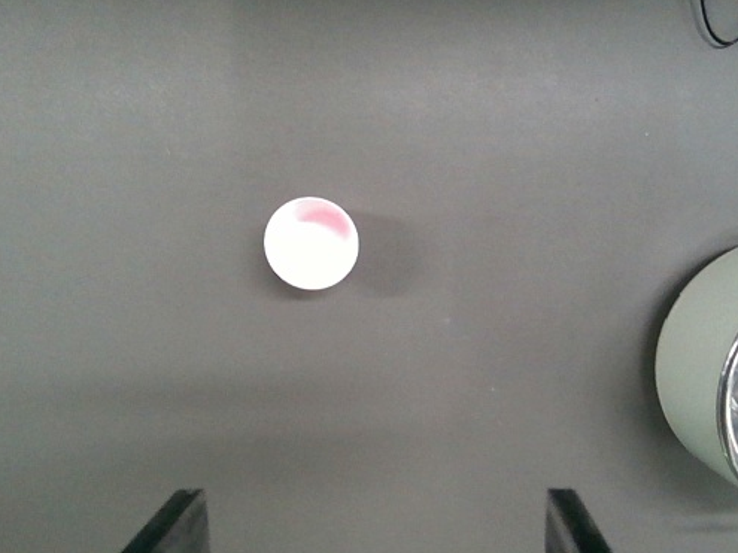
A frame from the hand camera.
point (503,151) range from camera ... 54.7 cm
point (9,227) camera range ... 56.0 cm
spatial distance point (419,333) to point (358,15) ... 30.0 cm
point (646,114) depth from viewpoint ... 54.2 cm
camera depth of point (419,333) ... 56.6 cm
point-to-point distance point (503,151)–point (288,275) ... 23.3 cm
